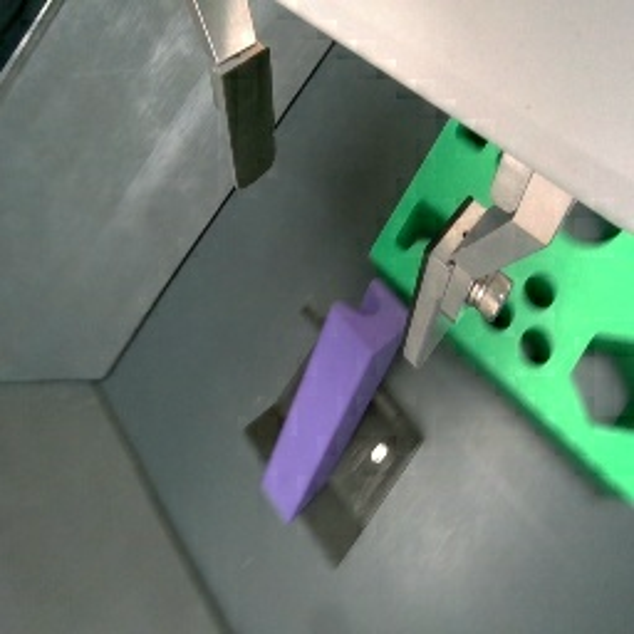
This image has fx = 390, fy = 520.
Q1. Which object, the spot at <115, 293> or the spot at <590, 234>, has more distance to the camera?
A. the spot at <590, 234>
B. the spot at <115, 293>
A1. B

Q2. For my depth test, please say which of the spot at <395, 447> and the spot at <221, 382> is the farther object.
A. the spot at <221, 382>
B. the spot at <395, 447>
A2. A

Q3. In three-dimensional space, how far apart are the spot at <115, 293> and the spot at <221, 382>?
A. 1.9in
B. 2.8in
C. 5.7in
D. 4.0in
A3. C

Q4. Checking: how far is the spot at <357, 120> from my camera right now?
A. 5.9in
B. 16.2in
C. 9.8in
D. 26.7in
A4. B

